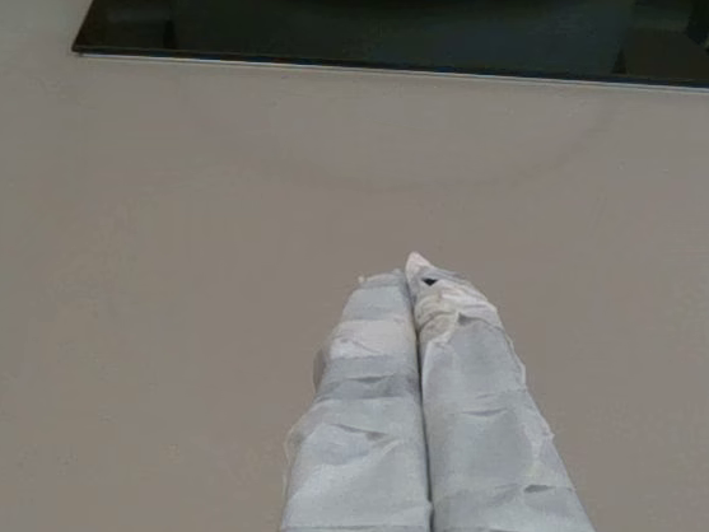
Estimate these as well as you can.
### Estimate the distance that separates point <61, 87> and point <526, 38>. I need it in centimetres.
Roughly 22.2cm in a straight line.

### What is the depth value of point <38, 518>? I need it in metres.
The depth is 0.241m.

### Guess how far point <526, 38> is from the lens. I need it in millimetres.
It's about 412mm away.

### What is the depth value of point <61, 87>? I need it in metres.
Maybe 0.381m.

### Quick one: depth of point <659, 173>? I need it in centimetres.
That's 35.1cm.

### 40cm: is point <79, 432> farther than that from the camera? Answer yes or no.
No

